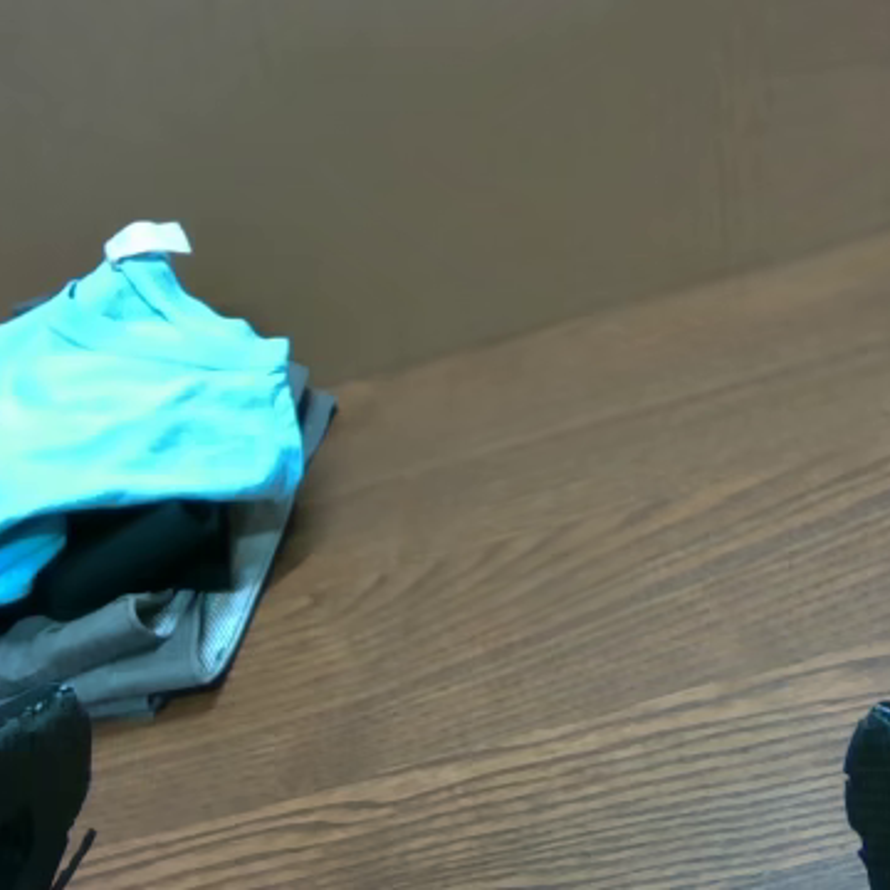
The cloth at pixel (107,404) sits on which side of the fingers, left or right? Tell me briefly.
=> Left!
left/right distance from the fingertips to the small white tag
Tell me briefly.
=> Roughly 19.0 cm to the left.
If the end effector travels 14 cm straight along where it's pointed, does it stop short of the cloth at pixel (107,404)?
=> Yes
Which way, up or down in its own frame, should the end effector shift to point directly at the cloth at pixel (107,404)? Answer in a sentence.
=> The gripper should go down.
